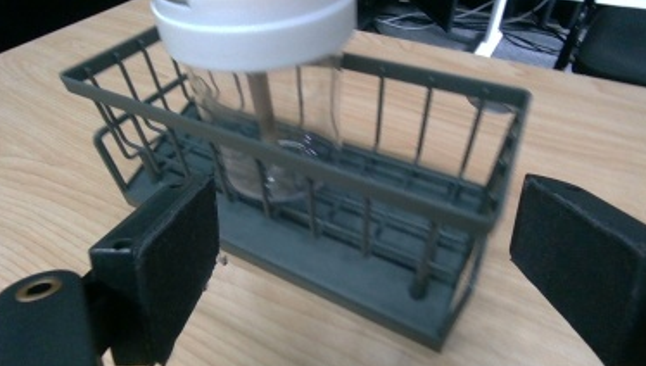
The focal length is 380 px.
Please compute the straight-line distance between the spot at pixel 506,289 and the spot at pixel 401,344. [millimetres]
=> 72 mm
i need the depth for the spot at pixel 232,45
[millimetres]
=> 133 mm
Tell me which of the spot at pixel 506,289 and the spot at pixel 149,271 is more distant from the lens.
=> the spot at pixel 506,289
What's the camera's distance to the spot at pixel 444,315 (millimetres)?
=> 188 mm
